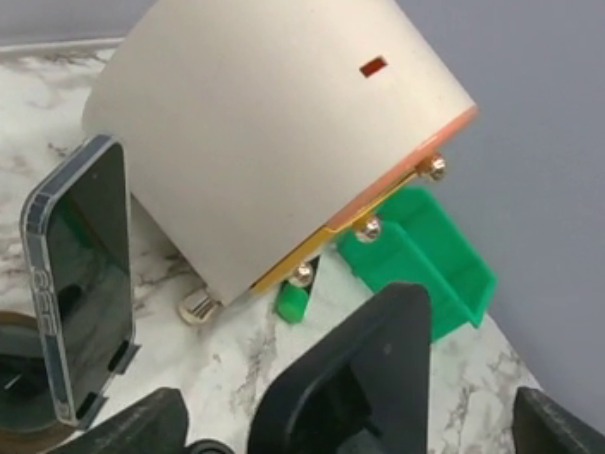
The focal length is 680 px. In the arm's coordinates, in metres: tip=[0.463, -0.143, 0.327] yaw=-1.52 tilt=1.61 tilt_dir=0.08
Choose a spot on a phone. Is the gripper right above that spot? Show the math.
Phone: at (76, 214)
Spot straight below the gripper: (348, 403)
Gap right in the image ≈ -0.049 m
Gap up in the image ≈ 0.143 m
Image right, in the arm's axes = (cos(yaw), sin(yaw)) = (cos(-1.52), sin(-1.52)) = (0.051, -0.999)
Image up, in the arm's axes = (-sin(yaw), cos(yaw)) = (0.999, 0.051)
Move = gap right * image right + gap up * image up = -0.049 * (0.051, -0.999) + 0.143 * (0.999, 0.051) = (0.140, 0.056) m
Goal = tip + move = (0.463, -0.143) + (0.140, 0.056) = (0.603, -0.087) m
Length of the move = sqrt(0.140^2 + 0.056^2) = 0.151 m
Lined up (within 0.02 m)? 0.151 >= 0.02, so no
